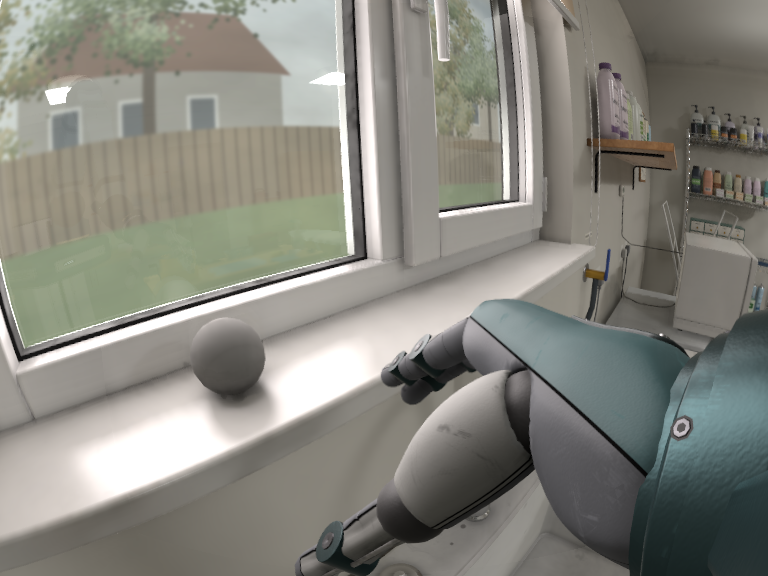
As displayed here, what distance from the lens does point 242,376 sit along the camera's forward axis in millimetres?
262

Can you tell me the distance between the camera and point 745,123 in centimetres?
147.7

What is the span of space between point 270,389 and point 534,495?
55.8cm

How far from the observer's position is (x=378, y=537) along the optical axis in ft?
0.300

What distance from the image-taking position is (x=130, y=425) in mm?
227

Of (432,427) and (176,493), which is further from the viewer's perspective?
(176,493)

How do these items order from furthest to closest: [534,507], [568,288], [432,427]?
[568,288]
[534,507]
[432,427]

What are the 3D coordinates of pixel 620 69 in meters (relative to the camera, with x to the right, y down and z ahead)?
(1.029, -0.951, 1.141)

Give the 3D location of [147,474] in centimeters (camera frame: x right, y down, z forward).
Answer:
(-15.5, 12.2, 18.1)

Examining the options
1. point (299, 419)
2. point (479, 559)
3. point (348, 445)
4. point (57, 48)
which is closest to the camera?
point (299, 419)

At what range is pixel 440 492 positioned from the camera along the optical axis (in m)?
0.079

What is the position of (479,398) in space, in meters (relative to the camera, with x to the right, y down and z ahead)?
(0.023, 0.026, 0.081)

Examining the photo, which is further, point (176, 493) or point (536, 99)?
point (536, 99)

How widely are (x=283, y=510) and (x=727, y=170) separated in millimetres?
3227

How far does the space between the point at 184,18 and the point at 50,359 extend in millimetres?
2107

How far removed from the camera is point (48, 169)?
1.142m

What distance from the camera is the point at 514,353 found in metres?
0.090

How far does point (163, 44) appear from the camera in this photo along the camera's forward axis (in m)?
1.375

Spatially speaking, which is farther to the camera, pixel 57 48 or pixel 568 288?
pixel 57 48

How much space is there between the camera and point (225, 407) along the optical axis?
0.260m

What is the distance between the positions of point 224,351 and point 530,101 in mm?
756

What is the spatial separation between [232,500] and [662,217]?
10.386ft

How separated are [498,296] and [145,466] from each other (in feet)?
1.452
